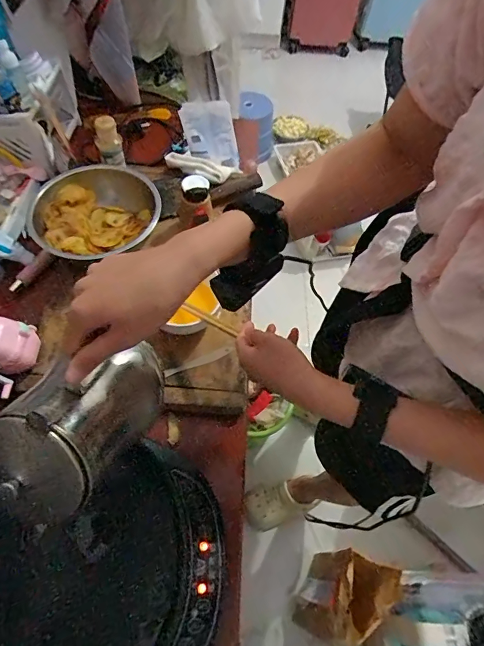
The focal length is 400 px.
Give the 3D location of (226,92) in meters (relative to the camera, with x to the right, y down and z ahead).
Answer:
(-0.062, -0.848, 1.436)

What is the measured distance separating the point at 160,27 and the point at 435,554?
1.627 metres

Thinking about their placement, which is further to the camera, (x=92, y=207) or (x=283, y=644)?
(x=283, y=644)

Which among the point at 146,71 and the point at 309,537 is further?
the point at 146,71

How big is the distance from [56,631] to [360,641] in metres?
0.690

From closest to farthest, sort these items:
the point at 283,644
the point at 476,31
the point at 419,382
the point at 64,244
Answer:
1. the point at 476,31
2. the point at 419,382
3. the point at 64,244
4. the point at 283,644

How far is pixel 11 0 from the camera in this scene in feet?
3.266

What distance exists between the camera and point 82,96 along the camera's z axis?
0.949 meters

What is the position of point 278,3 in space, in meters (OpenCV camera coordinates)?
(0.205, -1.849, 2.274)

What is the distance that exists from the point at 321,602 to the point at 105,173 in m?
1.060

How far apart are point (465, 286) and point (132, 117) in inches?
37.08

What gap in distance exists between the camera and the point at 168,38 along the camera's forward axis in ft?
3.693

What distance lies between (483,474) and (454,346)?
12.0 centimetres

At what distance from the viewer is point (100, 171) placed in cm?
70.6

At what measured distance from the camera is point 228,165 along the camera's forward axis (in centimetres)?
83.9

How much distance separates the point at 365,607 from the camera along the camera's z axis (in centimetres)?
88.4

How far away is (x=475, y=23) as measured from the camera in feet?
0.760

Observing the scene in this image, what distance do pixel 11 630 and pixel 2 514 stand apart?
0.122 meters

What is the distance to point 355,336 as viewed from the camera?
53.7cm

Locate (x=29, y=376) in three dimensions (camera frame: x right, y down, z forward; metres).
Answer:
(-0.313, 0.078, 0.560)

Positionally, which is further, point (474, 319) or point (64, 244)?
point (64, 244)

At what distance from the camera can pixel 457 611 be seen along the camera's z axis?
0.886 meters

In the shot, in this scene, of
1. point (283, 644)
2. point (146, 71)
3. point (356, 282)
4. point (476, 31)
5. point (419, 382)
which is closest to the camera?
point (476, 31)
